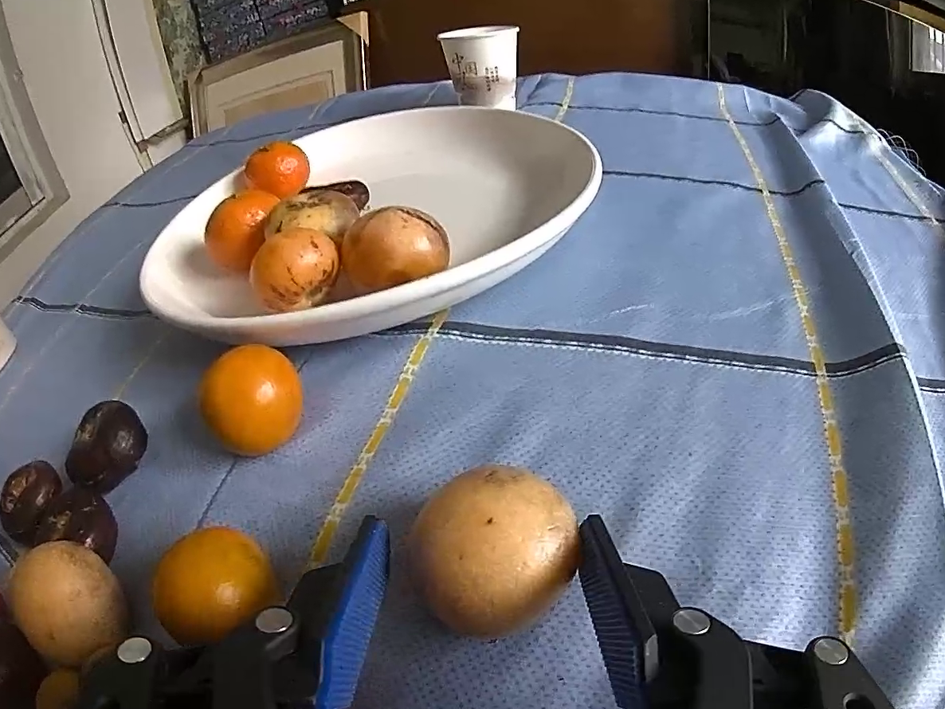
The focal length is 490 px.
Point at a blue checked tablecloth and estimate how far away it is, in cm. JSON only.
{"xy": [682, 306], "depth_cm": 19.2}
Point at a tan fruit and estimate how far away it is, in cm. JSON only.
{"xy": [495, 550], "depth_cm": 10.7}
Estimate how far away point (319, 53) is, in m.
1.02
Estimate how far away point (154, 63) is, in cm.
99.0
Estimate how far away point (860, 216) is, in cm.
23.0
